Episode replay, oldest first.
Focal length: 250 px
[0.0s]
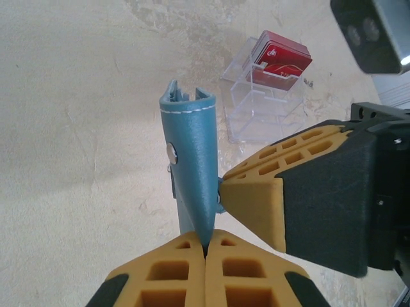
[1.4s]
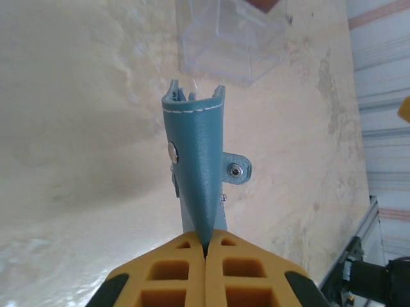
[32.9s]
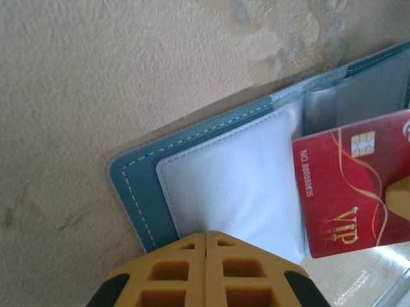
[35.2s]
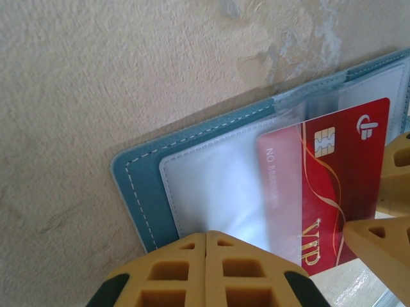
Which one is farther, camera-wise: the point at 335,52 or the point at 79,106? point at 335,52
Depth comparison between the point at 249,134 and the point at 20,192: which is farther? point at 249,134
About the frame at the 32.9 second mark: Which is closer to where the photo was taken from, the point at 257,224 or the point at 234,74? point at 234,74
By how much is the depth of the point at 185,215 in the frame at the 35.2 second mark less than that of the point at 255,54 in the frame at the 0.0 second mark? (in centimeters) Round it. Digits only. 22
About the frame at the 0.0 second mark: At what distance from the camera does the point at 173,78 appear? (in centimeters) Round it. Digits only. 30
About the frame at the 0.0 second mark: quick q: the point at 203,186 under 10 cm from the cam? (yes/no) yes
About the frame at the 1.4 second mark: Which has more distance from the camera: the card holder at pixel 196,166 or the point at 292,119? point at 292,119
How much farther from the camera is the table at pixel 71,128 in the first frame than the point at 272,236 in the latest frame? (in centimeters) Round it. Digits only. 12
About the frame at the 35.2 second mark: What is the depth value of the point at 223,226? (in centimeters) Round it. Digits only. 10
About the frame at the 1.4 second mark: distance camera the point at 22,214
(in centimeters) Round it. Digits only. 14
